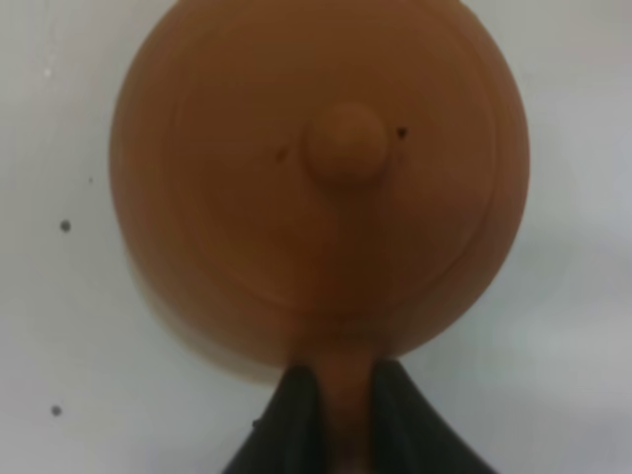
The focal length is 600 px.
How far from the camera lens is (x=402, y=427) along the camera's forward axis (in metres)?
0.090

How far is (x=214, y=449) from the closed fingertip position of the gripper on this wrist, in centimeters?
9.2

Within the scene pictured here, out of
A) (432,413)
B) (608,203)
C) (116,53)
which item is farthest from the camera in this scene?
(608,203)

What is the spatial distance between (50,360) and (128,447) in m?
0.036

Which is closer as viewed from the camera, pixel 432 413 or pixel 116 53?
pixel 432 413

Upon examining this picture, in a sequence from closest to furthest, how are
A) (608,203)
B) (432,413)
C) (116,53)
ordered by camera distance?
1. (432,413)
2. (116,53)
3. (608,203)

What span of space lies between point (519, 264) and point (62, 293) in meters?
0.150

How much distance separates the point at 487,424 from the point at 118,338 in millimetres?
130

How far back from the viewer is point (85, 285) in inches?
7.08

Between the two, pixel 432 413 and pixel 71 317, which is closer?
pixel 432 413

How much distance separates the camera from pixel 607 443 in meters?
0.229

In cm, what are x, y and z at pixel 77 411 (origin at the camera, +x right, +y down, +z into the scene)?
(-7.3, 5.3, 18.4)

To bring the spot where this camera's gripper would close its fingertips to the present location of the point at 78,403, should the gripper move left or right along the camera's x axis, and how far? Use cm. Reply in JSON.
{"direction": "left", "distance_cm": 7.5}

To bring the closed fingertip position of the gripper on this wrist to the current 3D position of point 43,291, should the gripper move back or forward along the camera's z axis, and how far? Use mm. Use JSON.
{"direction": "forward", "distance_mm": 57}

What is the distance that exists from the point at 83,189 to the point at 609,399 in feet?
0.653

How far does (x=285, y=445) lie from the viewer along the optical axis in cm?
8.6

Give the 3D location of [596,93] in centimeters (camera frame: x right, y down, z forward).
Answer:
(9.8, -5.1, 21.4)

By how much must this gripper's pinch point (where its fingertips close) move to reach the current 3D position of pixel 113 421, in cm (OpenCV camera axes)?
(-6.6, 2.7, 6.7)

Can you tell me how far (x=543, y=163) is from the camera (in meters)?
0.211

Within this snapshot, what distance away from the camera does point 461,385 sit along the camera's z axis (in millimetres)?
213

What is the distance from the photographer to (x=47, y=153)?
172mm

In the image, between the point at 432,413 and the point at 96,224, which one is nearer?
the point at 432,413

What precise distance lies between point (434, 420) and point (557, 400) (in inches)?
6.01

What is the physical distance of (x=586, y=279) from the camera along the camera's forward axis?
21.8cm

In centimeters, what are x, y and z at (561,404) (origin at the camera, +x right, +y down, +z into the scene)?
(8.9, 6.1, 22.3)

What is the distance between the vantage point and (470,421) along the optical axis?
215mm

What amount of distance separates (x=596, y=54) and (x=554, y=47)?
0.69 inches
